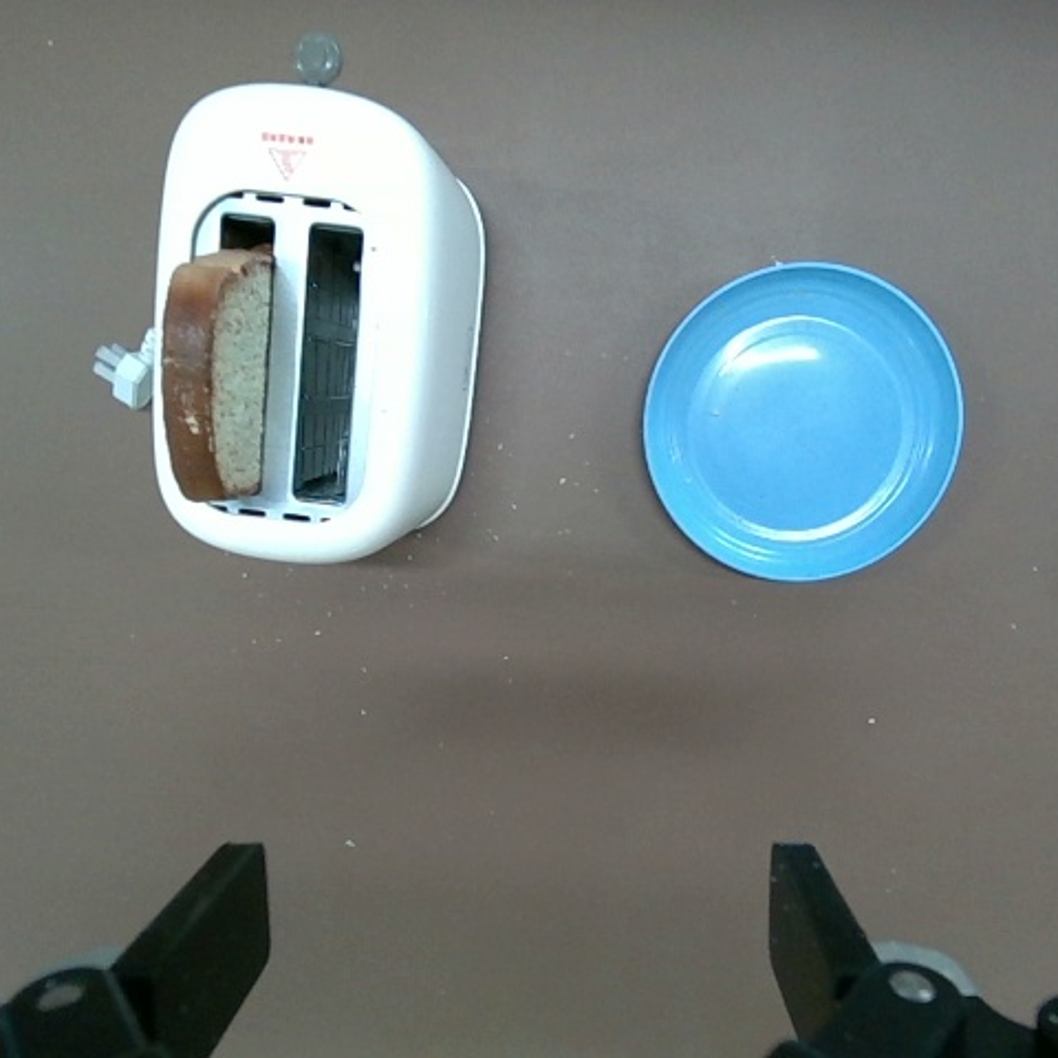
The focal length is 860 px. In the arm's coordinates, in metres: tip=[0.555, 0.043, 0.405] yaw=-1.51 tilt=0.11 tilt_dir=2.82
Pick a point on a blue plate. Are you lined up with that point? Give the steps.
Blue plate: at (805, 413)
Where the gripper would land: (587, 513)
Error right in the picture ~ 0.142 m
Error up in the picture ~ 0.064 m
Picture right, in the arm's axes = (cos(yaw), sin(yaw)) = (cos(-1.51), sin(-1.51)) = (0.061, -0.998)
Picture up, in the arm's axes = (-sin(yaw), cos(yaw)) = (0.998, 0.061)
Move = error right * picture right + error up * picture up = 0.142 * (0.061, -0.998) + 0.064 * (0.998, 0.061) = (0.073, -0.138) m
New position = tip + move = (0.555, 0.043) + (0.073, -0.138) = (0.628, -0.095) m
Length of the move = sqrt(0.073**2 + (-0.138)**2) = 0.156 m
Lined up (within 0.02 m)? 0.156 >= 0.02, so no
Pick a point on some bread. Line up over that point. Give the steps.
Bread: at (219, 292)
Where the gripper would land: (587, 513)
Error right in the picture ~ -0.136 m
Error up in the picture ~ 0.126 m
Picture right, in the arm's axes = (cos(yaw), sin(yaw)) = (cos(-1.51), sin(-1.51)) = (0.061, -0.998)
Picture up, in the arm's axes = (-sin(yaw), cos(yaw)) = (0.998, 0.061)
Move = error right * picture right + error up * picture up = -0.136 * (0.061, -0.998) + 0.126 * (0.998, 0.061) = (0.117, 0.143) m
New position = tip + move = (0.555, 0.043) + (0.117, 0.143) = (0.672, 0.186) m
Length of the move = sqrt(0.117**2 + 0.143**2) = 0.185 m
Lined up before the move (within 0.02 m)? 0.185 >= 0.02, so no
